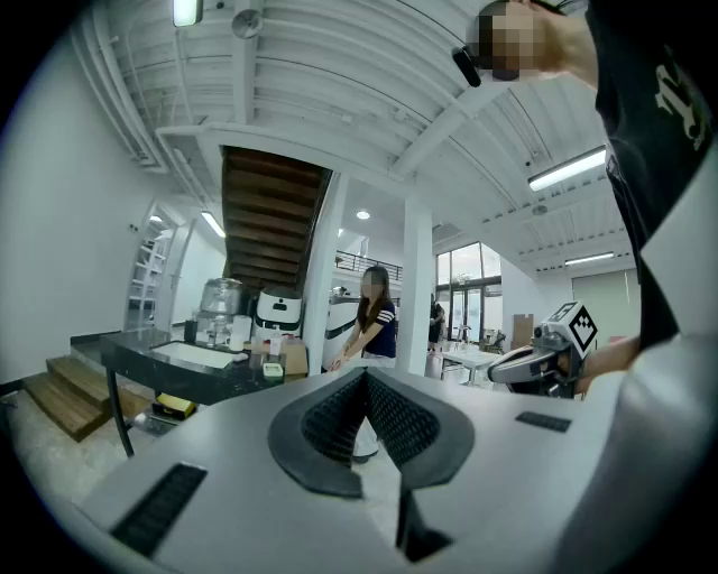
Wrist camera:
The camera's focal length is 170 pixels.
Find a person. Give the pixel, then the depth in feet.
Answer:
[374, 318], 4 ft
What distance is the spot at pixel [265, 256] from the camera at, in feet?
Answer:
8 ft
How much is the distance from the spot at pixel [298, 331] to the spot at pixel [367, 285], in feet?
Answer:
4 ft
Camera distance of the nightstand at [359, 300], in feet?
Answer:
I can't find the nightstand in this picture.
